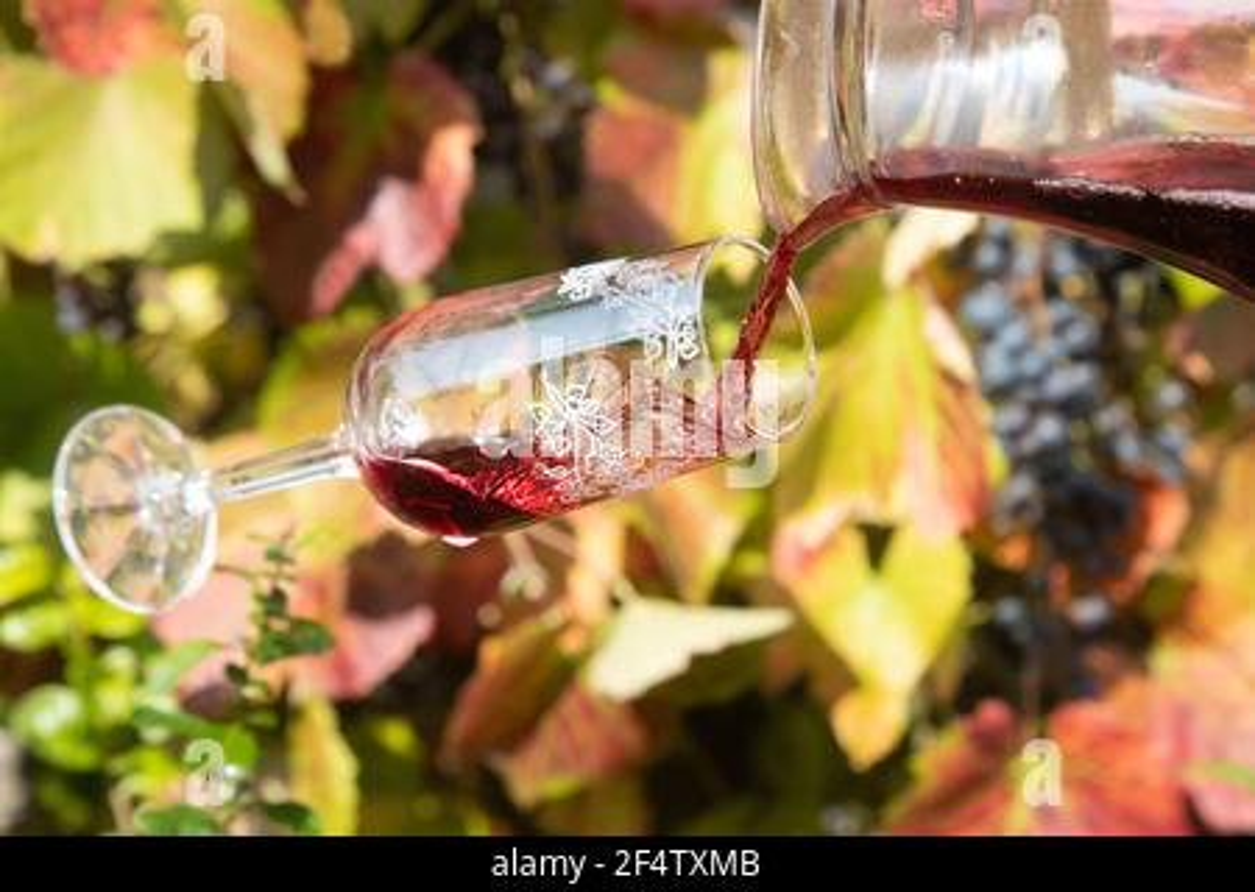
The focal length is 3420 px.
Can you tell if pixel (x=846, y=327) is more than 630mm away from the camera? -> yes
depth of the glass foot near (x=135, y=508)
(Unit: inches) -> 40in
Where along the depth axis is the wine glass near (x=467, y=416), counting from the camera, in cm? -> 90cm
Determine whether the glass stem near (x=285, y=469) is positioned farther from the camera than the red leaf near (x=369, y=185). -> no
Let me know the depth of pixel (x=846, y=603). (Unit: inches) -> 47in
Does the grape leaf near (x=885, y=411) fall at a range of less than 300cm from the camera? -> yes
